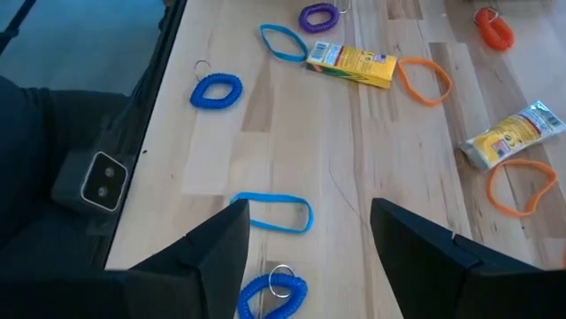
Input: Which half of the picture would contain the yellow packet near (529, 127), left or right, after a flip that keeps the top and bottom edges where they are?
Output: Left
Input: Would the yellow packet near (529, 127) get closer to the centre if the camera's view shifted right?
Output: Yes
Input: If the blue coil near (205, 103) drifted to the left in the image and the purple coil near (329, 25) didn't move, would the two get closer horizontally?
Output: No
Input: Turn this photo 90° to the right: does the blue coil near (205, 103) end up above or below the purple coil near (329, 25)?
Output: Above
